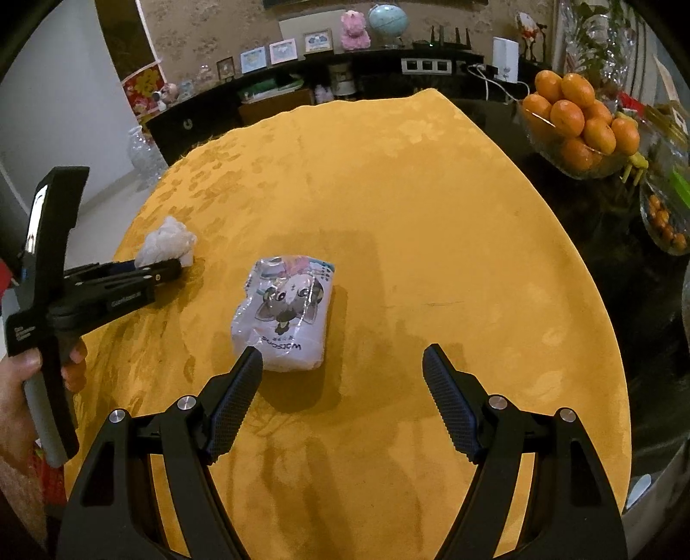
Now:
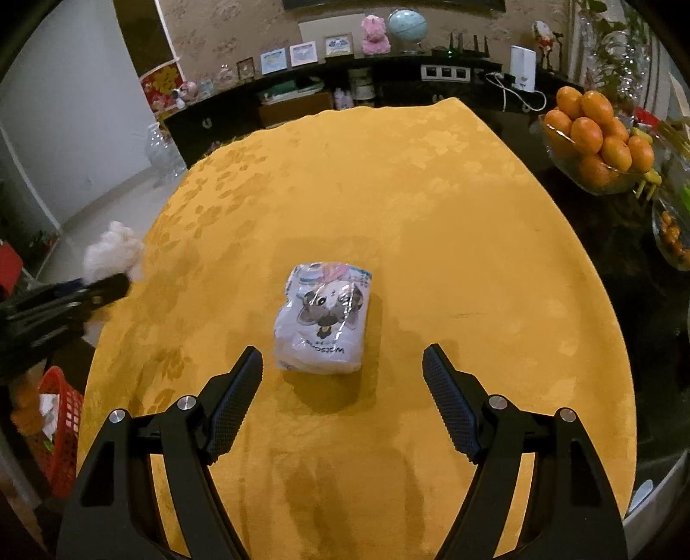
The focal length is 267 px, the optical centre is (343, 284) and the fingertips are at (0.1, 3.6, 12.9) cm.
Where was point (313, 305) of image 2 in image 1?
[273, 301]
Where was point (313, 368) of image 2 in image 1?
[272, 366]
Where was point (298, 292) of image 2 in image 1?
[258, 288]
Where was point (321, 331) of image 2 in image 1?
[279, 326]
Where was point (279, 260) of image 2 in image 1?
[245, 256]
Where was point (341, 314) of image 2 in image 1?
[300, 309]
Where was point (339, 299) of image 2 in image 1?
[298, 293]
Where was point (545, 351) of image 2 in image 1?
[528, 342]
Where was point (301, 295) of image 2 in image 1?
[261, 290]
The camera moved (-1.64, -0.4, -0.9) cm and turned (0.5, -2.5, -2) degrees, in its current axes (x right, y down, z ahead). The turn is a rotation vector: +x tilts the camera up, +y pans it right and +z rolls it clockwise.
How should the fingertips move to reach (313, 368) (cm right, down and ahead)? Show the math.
Same point in image 1: (272, 366)
Lens distortion: too large to triangulate
Depth by eye ≈ 14.5 cm
Right of the camera ≈ -1.7 cm
Down from the camera ≈ 4.8 cm
Offset = (right, down, depth) - fingertips = (-1.7, 4.8, 14.5) - (0.1, 3.6, 12.9) = (-1.8, 1.2, 1.6) cm
Between the fingers? maybe
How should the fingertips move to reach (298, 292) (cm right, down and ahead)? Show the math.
Same point in image 1: (258, 288)
Lens distortion: too large to triangulate
Depth by eye ≈ 16.9 cm
Right of the camera = (x - centre x) · depth / focal length = (298 - 343) · 16.9 / 267 = -2.8 cm
Down from the camera = (y - centre y) · depth / focal length = (292 - 284) · 16.9 / 267 = 0.5 cm
Offset = (right, down, depth) - fingertips = (-2.8, 0.5, 16.9) - (0.1, 3.6, 12.9) = (-2.9, -3.1, 4.0) cm
Between the fingers? no
